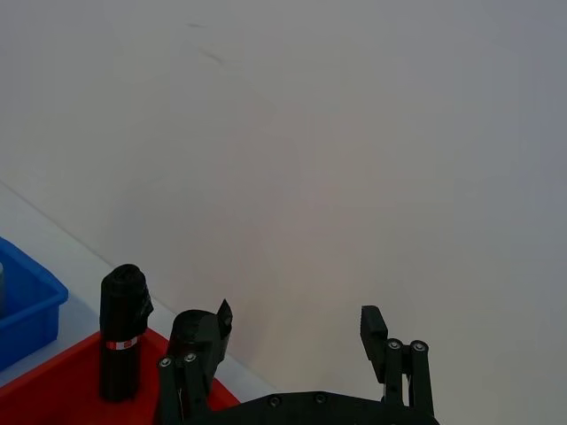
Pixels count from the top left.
> If I'm looking through this camera, how far away is the spot at pixel (518, 112)? Answer in a sentence.
From the look of it, the spot at pixel (518, 112) is 24.4 cm from the camera.
> distance camera the spot at pixel (152, 45)
Answer in a sentence.
Looking through the camera, the spot at pixel (152, 45) is about 39.2 cm away.
> Is the spot at pixel (134, 87) less than 20 cm from the camera? Reply YES or NO.
NO
> Tell me the distance from the viewpoint to the spot at pixel (289, 272). Answer in a sentence.
From the look of it, the spot at pixel (289, 272) is 38.5 cm from the camera.
> Identify whichever of the spot at pixel (423, 339) and the spot at pixel (556, 217) lies farther from the camera. Answer in a sentence.
Seen from the camera, of the spot at pixel (423, 339) and the spot at pixel (556, 217) the further one is the spot at pixel (423, 339).
> what is distance of the spot at pixel (482, 168) to the camera
Answer in a sentence.
Seen from the camera, the spot at pixel (482, 168) lies at a depth of 26.5 cm.
